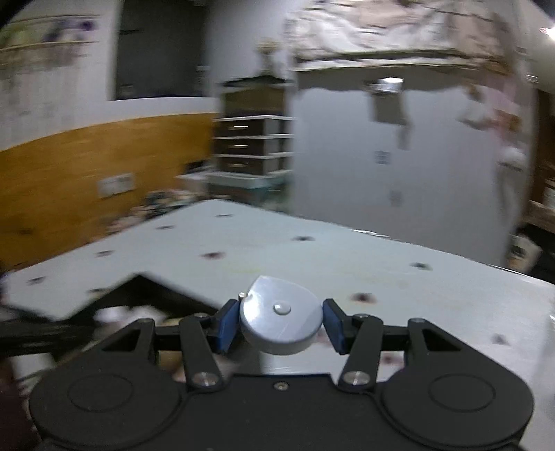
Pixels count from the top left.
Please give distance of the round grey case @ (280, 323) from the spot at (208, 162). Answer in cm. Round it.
Approximately 148 cm
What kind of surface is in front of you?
A white tabletop with dark spots
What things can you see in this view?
A round pale object in the gripper, a black box with items in it, a white table, a stack of drawers and a wooden panel.
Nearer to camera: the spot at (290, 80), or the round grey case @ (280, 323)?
The round grey case @ (280, 323)
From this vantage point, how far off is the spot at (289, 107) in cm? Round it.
Approximately 115 cm
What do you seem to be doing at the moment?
Holding a round object above the table
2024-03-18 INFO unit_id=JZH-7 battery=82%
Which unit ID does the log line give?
JZH-7
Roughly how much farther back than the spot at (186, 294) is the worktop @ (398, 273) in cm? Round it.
Approximately 16 cm
